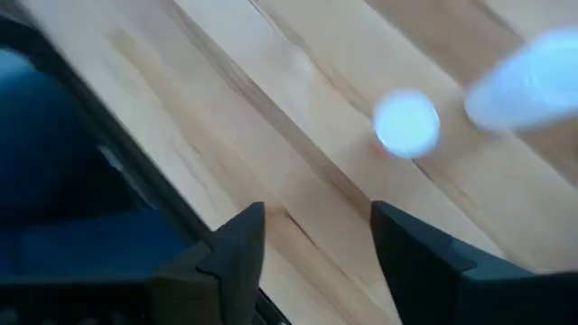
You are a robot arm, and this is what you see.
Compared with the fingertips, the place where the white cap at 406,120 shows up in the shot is higher.
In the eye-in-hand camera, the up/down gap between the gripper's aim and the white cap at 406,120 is 28 mm up.
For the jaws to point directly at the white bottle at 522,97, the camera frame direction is up.
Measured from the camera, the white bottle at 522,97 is 123 mm away.
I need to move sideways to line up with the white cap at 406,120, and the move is 38 mm right.
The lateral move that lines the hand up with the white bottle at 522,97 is 86 mm right.
